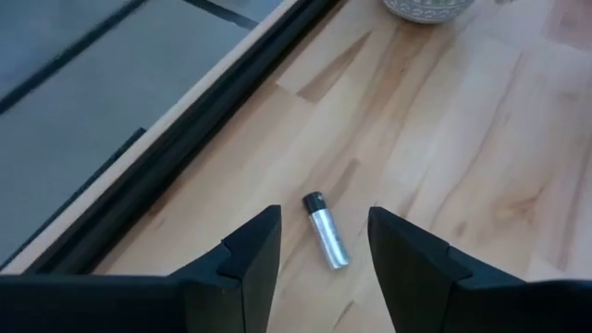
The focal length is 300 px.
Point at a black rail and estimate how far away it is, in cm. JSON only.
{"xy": [185, 158], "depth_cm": 20.9}
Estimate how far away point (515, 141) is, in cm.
22.8
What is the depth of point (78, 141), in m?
1.170
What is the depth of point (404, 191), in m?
0.207
